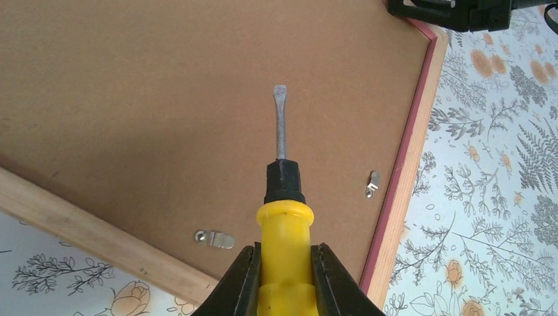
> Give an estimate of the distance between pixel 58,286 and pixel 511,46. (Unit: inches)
roughly 22.5 inches
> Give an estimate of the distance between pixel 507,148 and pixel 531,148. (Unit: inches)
roughly 2.1 inches
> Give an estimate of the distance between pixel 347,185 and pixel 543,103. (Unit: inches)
roughly 15.2 inches
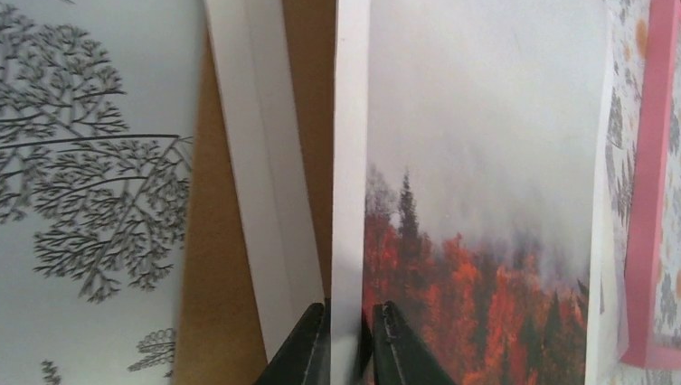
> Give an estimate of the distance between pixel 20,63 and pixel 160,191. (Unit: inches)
roughly 1.7 inches
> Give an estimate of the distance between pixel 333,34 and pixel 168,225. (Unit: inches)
roughly 3.4 inches
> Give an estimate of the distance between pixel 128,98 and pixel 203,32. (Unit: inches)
roughly 1.2 inches
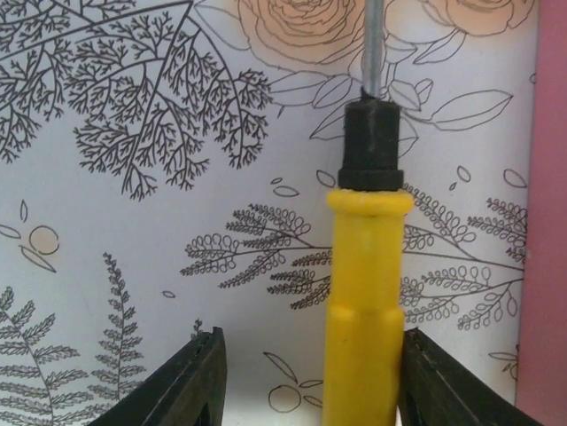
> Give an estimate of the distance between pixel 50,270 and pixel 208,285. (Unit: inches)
roughly 1.6 inches
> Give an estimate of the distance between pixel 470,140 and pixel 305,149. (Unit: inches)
roughly 1.6 inches
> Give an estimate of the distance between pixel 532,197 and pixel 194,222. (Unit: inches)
roughly 3.3 inches
